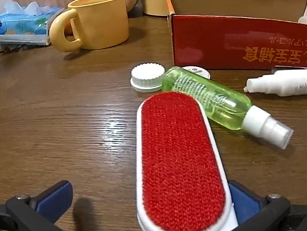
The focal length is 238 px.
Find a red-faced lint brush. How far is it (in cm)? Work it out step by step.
Location: (178, 163)
Opposite edges: (136, 169), (224, 169)
Apparent span = 224 - 136 = 88 px
Physical span ≈ 5.2 cm
Depth = focal length * physical span / apparent span = 238 * 5.2 / 88 = 14.1 cm
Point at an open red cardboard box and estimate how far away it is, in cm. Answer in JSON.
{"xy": [260, 46], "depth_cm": 25.6}
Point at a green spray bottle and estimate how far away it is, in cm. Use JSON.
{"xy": [216, 100], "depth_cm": 19.7}
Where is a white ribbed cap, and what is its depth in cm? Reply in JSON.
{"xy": [147, 77], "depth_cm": 25.3}
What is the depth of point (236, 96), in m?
0.191
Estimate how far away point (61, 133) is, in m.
0.220
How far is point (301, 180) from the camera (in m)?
0.156
